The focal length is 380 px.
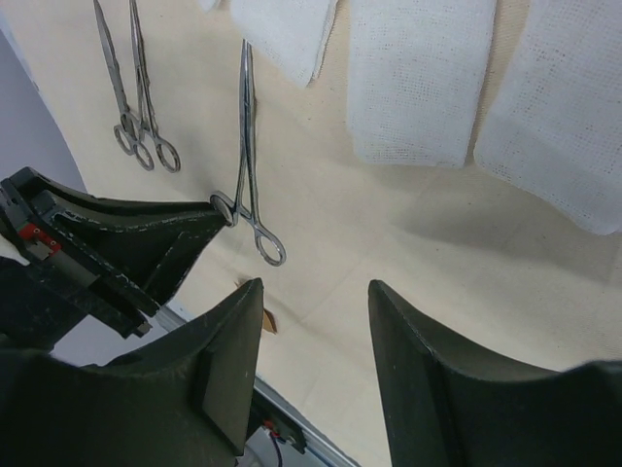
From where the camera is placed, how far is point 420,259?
17.6cm

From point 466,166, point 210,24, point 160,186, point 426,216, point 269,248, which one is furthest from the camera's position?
point 160,186

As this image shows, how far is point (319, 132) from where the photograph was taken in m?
0.17

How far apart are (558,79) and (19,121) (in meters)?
0.60

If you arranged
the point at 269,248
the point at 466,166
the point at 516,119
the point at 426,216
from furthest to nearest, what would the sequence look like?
the point at 269,248 > the point at 426,216 > the point at 466,166 > the point at 516,119

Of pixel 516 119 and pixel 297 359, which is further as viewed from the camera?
pixel 297 359

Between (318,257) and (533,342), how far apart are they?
0.401 ft

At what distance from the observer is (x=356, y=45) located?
135 millimetres

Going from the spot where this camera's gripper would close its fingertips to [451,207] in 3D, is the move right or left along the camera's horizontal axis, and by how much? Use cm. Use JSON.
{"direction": "right", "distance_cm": 5.3}

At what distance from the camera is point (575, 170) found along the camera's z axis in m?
0.11

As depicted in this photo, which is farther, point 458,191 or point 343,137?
point 343,137

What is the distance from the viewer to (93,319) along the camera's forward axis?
0.66 metres

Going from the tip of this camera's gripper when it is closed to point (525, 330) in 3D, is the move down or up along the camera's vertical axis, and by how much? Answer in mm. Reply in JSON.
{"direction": "down", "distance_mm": 20}

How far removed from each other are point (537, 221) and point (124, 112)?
30.0 centimetres

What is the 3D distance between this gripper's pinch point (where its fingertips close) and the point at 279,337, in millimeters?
220

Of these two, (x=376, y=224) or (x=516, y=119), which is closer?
(x=516, y=119)

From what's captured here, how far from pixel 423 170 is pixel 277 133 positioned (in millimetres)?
82

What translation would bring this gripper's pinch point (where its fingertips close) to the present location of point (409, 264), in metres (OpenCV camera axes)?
(0.045, -0.006, 0.034)

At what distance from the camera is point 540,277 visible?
5.48 inches

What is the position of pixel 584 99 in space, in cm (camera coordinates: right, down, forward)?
(7.1, -3.7, 10.0)

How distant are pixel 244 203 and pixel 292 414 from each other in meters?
0.34

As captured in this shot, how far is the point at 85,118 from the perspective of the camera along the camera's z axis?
0.38 metres

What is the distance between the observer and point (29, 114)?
49.1 cm

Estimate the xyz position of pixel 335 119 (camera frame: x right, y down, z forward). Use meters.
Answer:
(0.007, -0.051, 0.163)

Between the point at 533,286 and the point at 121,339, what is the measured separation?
2.439 feet

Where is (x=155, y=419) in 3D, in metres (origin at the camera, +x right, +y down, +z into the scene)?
(-0.024, 0.026, 0.055)

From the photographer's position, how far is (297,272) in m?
0.26
